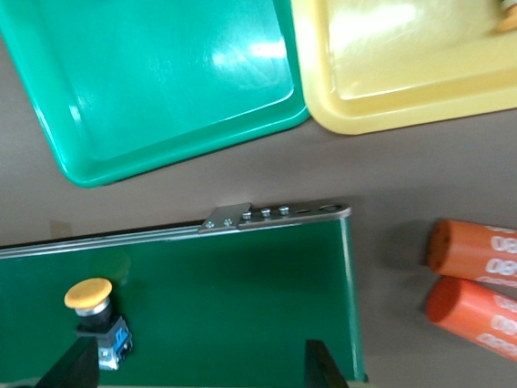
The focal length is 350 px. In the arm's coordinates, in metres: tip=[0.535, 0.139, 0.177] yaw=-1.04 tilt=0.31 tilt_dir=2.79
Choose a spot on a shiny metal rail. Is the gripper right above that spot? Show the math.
Shiny metal rail: pixel (276, 215)
Where the gripper would land: (249, 252)
Gap right in the picture ≈ 0.018 m
Gap up in the picture ≈ 0.027 m
Picture right, in the arm's axes = (cos(yaw), sin(yaw)) = (cos(-1.04), sin(-1.04)) = (0.506, -0.862)
Picture up, in the arm's axes = (-sin(yaw), cos(yaw)) = (0.862, 0.506)
Move = gap right × picture right + gap up × picture up = 0.018 × (0.506, -0.862) + 0.027 × (0.862, 0.506) = (0.032, -0.002) m
Goal = tip + move = (0.535, 0.139) + (0.032, -0.002) = (0.567, 0.137) m
Distance to move = √(0.032² + (-0.002)²) = 0.032 m
Lined up (within 0.02 m)? 0.032 ≥ 0.02, so no
